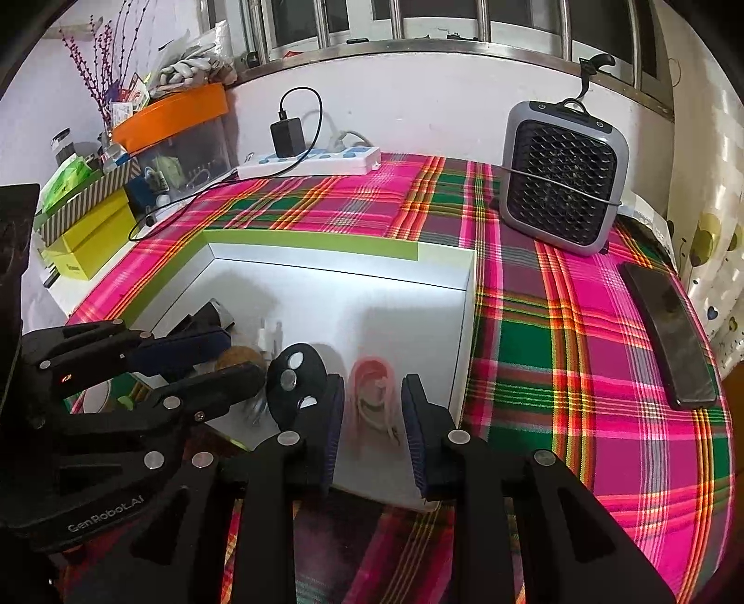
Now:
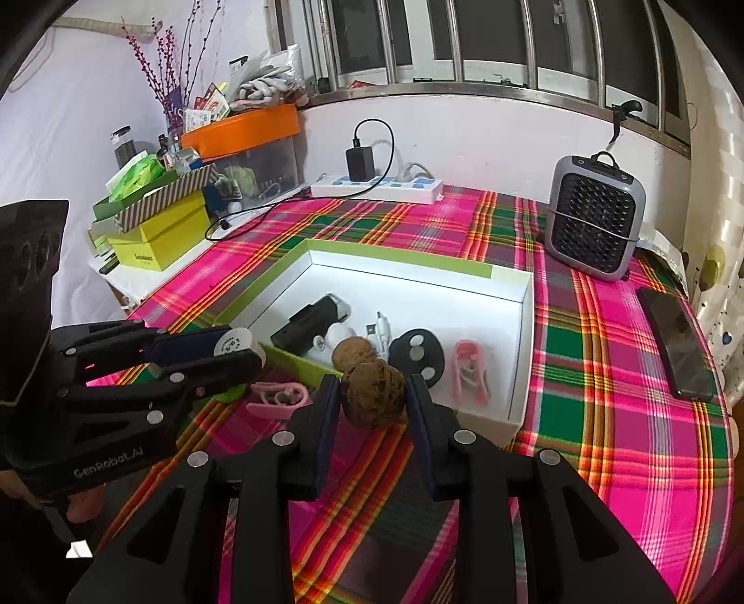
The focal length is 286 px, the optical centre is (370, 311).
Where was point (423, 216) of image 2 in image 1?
[351, 189]
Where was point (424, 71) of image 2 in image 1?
[361, 33]
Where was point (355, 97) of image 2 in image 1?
[285, 67]
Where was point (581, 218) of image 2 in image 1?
[546, 176]
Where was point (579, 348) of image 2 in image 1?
[546, 352]
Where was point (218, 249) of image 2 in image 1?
[137, 250]
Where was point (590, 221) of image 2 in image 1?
[557, 180]
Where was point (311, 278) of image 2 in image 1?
[212, 275]
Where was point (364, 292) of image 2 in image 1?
[266, 289]
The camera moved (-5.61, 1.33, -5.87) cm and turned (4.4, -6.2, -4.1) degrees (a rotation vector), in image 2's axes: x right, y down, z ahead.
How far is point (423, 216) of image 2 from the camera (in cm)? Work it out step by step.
Match in image 1: (351, 189)
Lens distortion: too large to triangulate
Depth by eye ~ 41.4 cm
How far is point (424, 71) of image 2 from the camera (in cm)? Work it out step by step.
Match in image 1: (361, 33)
Lens distortion: too large to triangulate
Depth by eye ~ 44.7 cm
